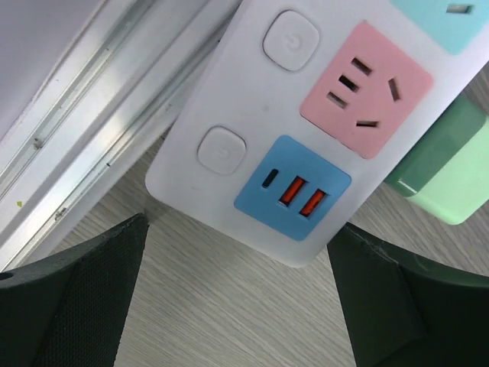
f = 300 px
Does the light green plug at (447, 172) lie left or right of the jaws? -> For the light green plug at (447, 172), it's right.
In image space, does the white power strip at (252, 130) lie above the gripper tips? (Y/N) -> Y.
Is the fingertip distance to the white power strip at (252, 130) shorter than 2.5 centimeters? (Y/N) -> N
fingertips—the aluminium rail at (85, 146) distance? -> 8.0 centimeters from the fingertips.
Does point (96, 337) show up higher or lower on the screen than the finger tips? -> In the photo, point (96, 337) appears lower than the finger tips.
